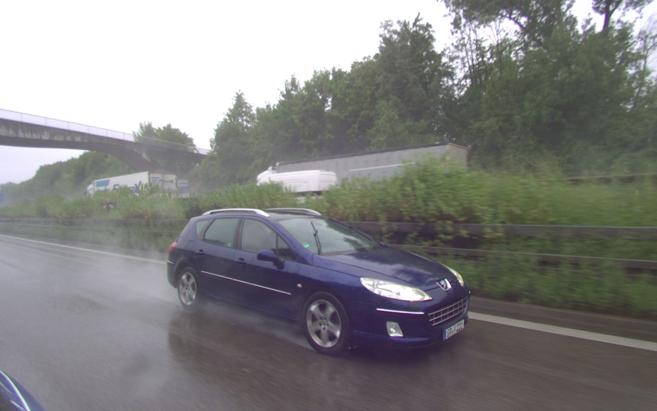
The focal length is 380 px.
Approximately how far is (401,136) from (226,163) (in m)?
28.8

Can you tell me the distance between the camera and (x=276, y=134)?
150 feet

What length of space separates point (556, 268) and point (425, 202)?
2304 millimetres

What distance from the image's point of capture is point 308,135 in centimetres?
4117

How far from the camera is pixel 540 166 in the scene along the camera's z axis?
7324 mm

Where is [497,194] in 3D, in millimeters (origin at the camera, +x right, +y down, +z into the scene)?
(2978, -190, 6787)

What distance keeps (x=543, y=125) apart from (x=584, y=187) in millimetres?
26890

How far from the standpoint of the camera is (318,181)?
68.2 feet

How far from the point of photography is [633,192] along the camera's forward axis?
6224mm

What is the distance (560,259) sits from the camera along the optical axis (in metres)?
5.88

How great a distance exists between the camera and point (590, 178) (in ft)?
23.0

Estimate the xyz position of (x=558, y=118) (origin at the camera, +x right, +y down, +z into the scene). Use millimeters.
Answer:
(15795, -5791, 26512)

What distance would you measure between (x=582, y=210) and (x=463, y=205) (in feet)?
5.92

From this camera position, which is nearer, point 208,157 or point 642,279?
point 642,279

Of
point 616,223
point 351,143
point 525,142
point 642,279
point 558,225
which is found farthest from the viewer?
point 351,143

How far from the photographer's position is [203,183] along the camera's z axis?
194 feet

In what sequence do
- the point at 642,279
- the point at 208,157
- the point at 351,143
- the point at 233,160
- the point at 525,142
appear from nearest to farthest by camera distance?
1. the point at 642,279
2. the point at 525,142
3. the point at 351,143
4. the point at 233,160
5. the point at 208,157

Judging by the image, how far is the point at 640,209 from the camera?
19.2 feet

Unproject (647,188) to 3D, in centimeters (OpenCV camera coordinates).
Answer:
(542, -29, 658)

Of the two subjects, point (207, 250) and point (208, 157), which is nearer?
point (207, 250)

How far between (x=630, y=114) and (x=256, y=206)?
28.4 meters

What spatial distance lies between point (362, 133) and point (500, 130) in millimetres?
16897

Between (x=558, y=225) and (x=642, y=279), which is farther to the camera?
(x=558, y=225)
